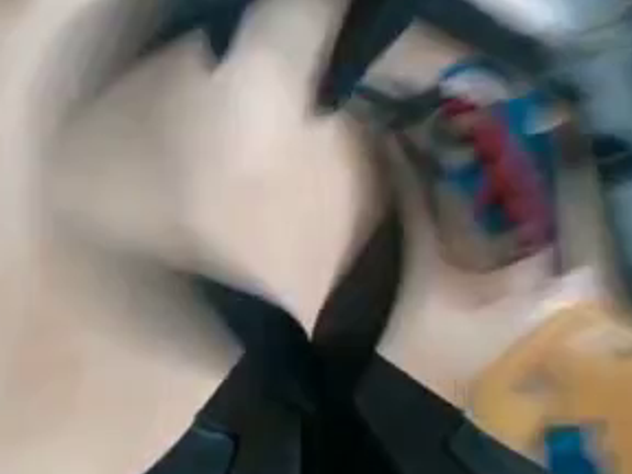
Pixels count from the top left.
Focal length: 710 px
Let me know the depth of pixel (64, 260). A rough figure will do. -> The camera depth at pixel (64, 260) is 32 cm.
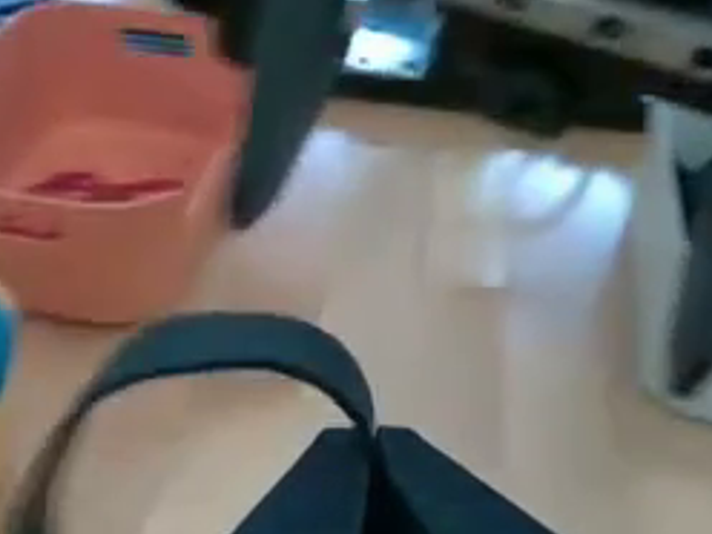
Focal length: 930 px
Let me know the depth of pixel (213, 245). A rough figure will do. -> The camera depth at pixel (213, 245) is 50 cm.
